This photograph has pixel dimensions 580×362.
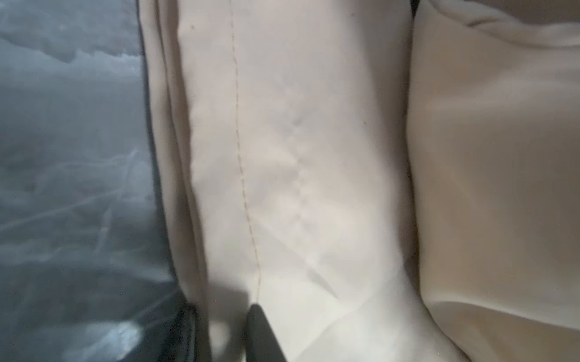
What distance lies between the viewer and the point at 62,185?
6.6 centimetres

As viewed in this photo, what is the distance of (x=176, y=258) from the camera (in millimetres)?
91

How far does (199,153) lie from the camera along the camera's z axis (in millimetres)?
88

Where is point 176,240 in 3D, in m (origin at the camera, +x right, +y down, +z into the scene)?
(-0.036, 0.017, 0.090)

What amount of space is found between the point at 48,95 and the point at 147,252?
49 mm

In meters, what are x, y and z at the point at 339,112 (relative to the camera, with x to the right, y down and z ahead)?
(0.018, -0.026, 0.125)

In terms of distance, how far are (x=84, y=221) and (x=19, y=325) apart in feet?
0.08

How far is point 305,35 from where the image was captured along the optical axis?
11.2 cm

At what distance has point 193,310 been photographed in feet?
0.29

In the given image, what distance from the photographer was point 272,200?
106 mm

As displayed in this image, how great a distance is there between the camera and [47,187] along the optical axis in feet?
0.21

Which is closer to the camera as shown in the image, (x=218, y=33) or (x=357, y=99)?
(x=218, y=33)

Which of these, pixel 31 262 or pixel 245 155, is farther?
pixel 245 155

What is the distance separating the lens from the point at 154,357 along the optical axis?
88 mm

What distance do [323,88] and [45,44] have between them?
93 millimetres

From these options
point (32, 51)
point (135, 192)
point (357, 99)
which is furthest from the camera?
point (357, 99)

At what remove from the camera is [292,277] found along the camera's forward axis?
0.375 ft

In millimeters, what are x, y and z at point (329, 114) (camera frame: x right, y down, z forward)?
(14, -24, 121)

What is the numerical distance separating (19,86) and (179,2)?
49 mm

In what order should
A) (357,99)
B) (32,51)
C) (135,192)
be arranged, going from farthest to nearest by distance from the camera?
1. (357,99)
2. (135,192)
3. (32,51)

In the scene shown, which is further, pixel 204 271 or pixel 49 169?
pixel 204 271

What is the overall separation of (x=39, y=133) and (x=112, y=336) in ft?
0.18

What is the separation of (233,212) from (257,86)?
0.04 metres
